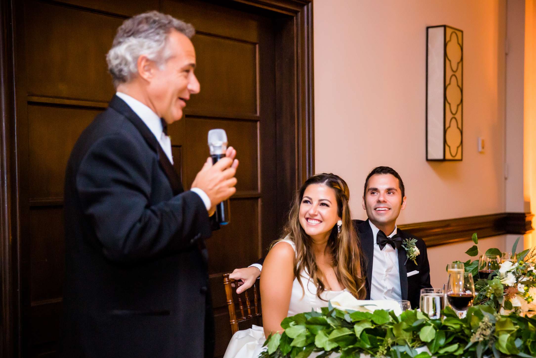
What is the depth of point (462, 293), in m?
1.896
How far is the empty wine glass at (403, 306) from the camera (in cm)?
188.0
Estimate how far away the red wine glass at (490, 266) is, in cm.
235.7
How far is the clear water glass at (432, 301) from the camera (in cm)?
179.7
